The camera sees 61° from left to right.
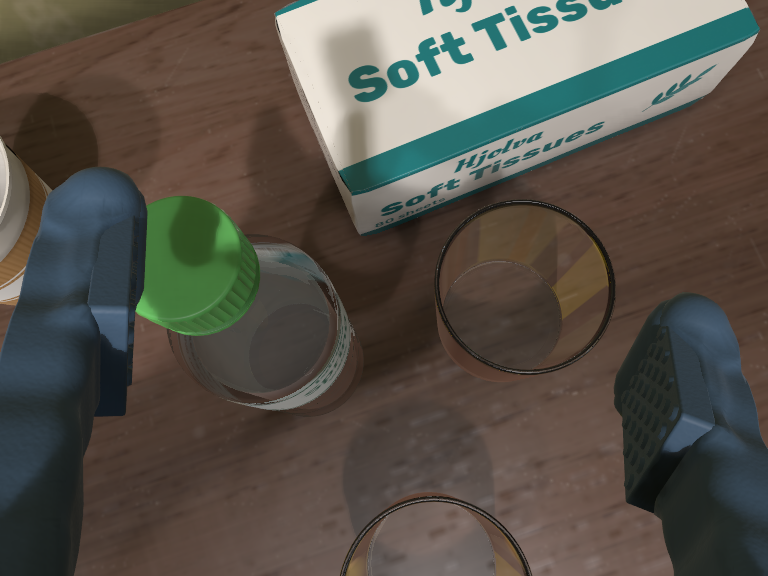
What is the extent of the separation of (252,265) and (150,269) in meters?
0.026

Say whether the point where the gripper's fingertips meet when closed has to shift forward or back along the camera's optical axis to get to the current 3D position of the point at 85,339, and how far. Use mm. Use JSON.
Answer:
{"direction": "back", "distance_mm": 46}

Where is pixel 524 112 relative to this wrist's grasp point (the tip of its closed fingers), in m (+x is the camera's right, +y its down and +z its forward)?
(0.068, -0.089, 0.193)

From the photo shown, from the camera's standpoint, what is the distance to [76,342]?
0.287 feet

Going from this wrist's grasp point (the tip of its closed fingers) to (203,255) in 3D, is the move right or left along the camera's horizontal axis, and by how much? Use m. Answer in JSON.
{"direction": "left", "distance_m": 0.048}

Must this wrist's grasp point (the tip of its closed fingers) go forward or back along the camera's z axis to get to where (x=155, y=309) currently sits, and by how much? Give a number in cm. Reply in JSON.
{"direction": "forward", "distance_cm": 2.3}

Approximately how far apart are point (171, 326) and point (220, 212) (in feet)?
0.104

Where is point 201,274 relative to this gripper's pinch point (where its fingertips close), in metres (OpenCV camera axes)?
(-0.048, -0.004, 0.024)

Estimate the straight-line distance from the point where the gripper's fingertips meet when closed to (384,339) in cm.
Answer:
24.4

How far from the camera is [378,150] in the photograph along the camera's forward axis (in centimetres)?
32.8

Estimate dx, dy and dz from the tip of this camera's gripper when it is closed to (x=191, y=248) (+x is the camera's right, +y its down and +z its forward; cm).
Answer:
(-5.1, -1.0, 2.6)

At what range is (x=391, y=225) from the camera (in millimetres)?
387

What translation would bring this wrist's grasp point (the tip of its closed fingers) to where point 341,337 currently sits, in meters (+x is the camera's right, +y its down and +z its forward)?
(-0.020, 0.019, 0.118)

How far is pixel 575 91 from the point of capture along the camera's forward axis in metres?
0.330

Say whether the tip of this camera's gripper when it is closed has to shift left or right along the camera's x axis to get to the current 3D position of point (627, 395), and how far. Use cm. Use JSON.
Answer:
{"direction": "right", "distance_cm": 4.7}

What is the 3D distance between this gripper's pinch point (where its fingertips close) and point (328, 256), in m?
0.258

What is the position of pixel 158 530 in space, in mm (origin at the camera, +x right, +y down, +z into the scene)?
(-124, 133, 359)

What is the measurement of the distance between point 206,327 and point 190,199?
3.3 centimetres

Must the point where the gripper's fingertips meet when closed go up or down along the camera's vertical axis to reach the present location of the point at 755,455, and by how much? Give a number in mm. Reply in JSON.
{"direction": "down", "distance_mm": 25}

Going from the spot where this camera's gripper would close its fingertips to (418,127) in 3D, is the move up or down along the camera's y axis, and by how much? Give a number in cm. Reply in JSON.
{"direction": "up", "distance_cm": 8.1}
